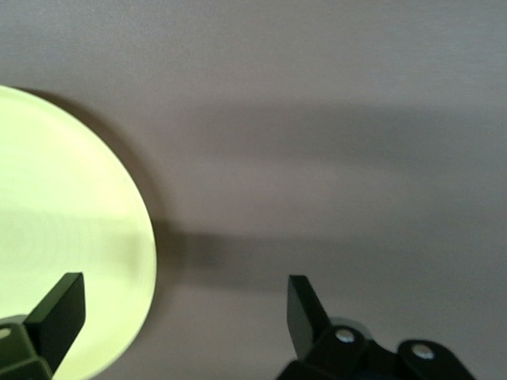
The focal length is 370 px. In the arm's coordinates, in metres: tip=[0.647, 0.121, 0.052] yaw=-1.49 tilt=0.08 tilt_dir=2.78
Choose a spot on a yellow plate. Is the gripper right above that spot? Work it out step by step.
Yellow plate: pixel (21, 200)
Where the gripper would land: (198, 238)
Offset right in the image ≈ -0.099 m
Offset up in the image ≈ 0.024 m
Image right, in the arm's axes = (cos(yaw), sin(yaw)) = (cos(-1.49), sin(-1.49)) = (0.081, -0.997)
Image up, in the arm's axes = (-sin(yaw), cos(yaw)) = (0.997, 0.081)
Move = offset right * image right + offset up * image up = -0.099 * (0.081, -0.997) + 0.024 * (0.997, 0.081) = (0.016, 0.101) m
Goal = tip + move = (0.647, 0.121) + (0.016, 0.101) = (0.663, 0.222) m
Distance to move = sqrt(0.016^2 + 0.101^2) = 0.102 m
Lined up (within 0.02 m)? 0.102 >= 0.02, so no
